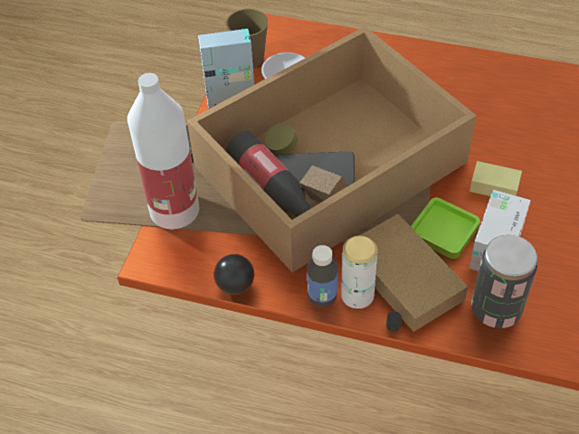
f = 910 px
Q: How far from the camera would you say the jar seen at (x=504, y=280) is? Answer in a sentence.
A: The depth is 1.34 m.
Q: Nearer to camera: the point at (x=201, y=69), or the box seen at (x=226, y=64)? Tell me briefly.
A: The box seen at (x=226, y=64), it seems.
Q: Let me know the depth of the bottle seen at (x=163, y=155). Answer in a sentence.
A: The bottle seen at (x=163, y=155) sits about 1.43 m away.
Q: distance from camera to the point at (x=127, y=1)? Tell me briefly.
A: Around 3.42 m.
